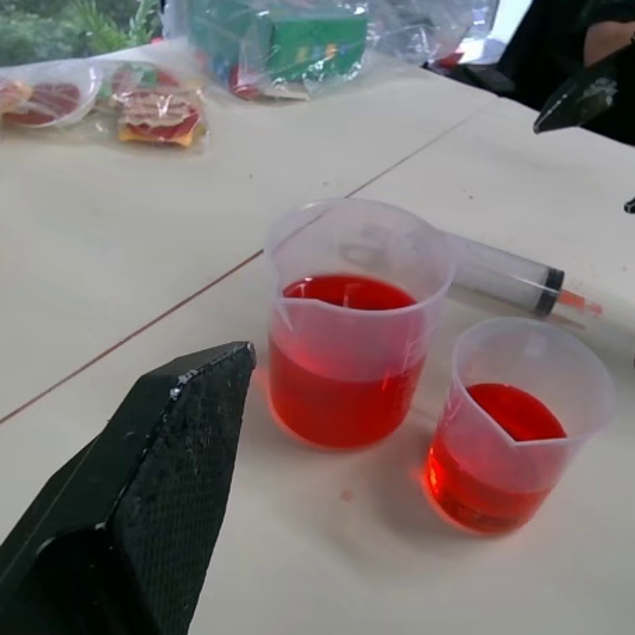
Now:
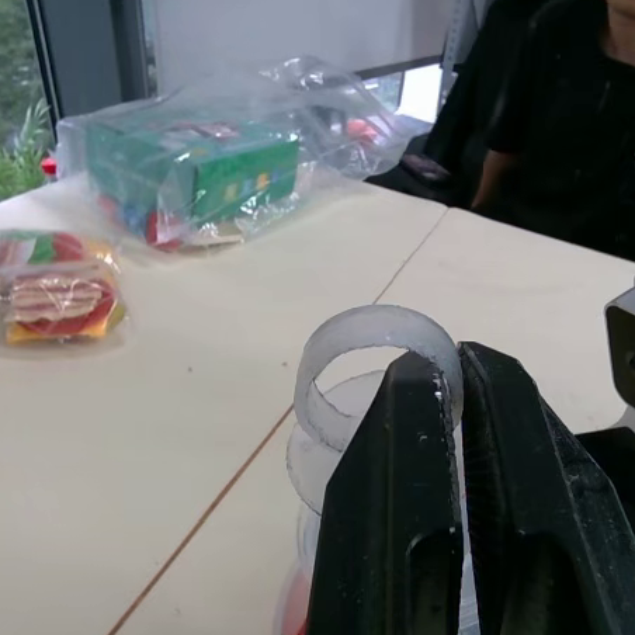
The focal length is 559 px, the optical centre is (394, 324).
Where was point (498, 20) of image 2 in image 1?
out of view
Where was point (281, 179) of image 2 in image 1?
[346, 49]
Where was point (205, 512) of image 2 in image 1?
[248, 257]
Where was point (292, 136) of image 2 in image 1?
[359, 10]
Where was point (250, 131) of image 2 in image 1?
[324, 2]
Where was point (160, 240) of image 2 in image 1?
[240, 87]
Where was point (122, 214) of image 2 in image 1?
[212, 65]
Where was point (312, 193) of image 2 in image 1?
[374, 67]
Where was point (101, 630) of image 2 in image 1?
[169, 304]
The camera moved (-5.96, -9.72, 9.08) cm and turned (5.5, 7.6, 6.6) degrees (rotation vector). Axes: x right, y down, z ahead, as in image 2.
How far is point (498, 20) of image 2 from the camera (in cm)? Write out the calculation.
Same point in image 1: out of view, so can't triangulate
Estimated depth: about 104.2 cm
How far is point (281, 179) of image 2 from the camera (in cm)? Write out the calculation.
Same point in image 1: (346, 49)
Lens distortion: small
With the camera's turn undone = (346, 49) rotated by (-5.5, -7.6, -6.6) degrees = (246, 119)
Parallax in y = 119 - 179 = -60 px
Pixels from centre = 119 - 324 = -205 px
Depth = (focal length * move down - pixels from centre * move ahead) / parallax = (559 * (-9.72) - (-205) * 9.08) / (-60) = (-5433.48 - (-1861.4)) / (-60) = -3572.08 / (-60) = 59.5 cm
